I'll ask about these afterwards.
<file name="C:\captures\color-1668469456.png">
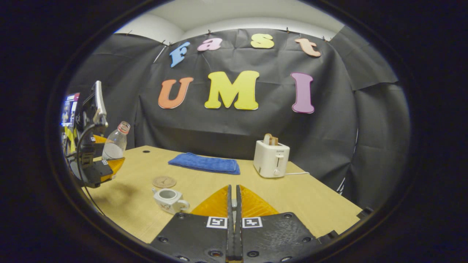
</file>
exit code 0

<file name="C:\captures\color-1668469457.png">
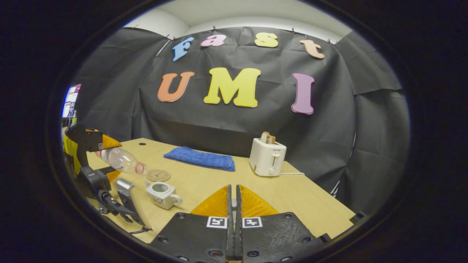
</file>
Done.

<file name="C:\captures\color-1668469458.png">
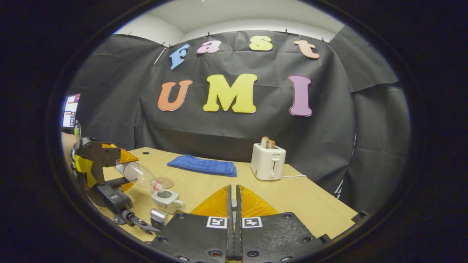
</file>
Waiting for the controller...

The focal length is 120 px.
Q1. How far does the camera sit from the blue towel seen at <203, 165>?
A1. The depth is 0.609 m.

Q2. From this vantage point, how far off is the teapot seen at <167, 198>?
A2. Its depth is about 0.198 m.

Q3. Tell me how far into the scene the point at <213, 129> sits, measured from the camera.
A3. Looks like 0.759 m.

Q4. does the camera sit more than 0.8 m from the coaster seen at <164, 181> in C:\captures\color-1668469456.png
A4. No

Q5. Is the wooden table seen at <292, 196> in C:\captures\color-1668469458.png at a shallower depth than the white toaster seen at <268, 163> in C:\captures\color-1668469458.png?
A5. Yes

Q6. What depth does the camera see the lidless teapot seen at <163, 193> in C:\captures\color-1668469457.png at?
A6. Close to 0.188 m.

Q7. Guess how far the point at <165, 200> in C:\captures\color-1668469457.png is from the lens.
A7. It's about 0.181 m away.

